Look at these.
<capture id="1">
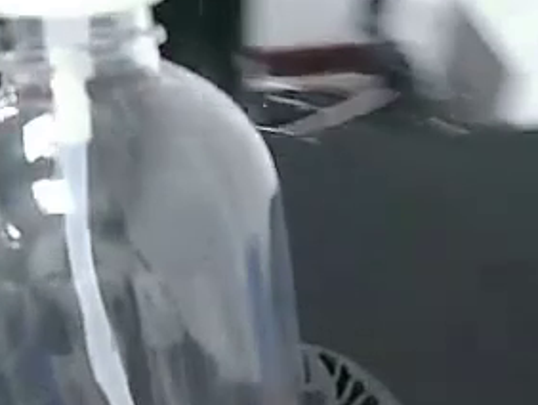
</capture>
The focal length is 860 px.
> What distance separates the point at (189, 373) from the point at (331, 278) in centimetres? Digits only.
26.6
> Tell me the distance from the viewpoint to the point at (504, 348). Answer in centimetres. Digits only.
34.5
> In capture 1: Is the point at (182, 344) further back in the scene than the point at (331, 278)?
Nope
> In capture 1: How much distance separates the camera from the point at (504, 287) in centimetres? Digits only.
36.7
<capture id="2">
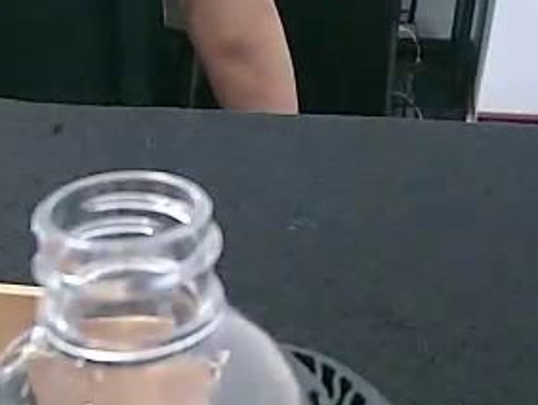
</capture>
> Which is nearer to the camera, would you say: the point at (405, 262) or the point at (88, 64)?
point at (405, 262)
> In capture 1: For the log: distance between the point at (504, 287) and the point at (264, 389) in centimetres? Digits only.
27.4
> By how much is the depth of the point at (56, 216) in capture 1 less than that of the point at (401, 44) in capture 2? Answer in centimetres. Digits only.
191.8
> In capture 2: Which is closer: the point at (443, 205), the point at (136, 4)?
point at (443, 205)
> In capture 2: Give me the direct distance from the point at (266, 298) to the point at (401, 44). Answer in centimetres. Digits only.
174.5
